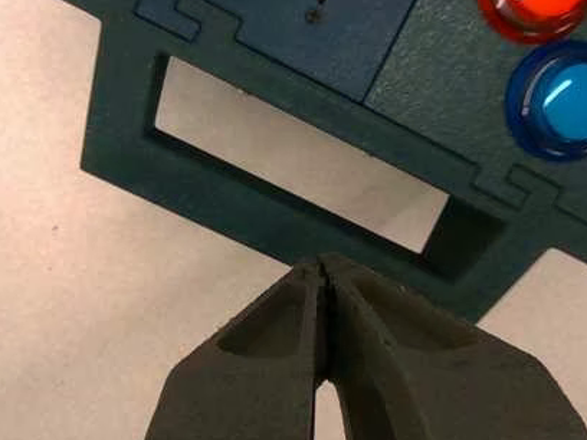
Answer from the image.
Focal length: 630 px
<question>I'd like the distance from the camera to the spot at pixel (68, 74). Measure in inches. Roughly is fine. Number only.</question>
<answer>9</answer>
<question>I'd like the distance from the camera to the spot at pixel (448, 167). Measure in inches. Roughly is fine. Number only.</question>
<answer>7</answer>
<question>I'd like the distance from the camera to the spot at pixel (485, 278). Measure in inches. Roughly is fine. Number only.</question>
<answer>7</answer>
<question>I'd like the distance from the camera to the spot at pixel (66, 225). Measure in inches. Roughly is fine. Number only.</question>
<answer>10</answer>
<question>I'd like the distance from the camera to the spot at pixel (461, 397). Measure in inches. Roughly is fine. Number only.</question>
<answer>3</answer>
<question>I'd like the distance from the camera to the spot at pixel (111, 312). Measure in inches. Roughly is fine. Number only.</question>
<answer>10</answer>
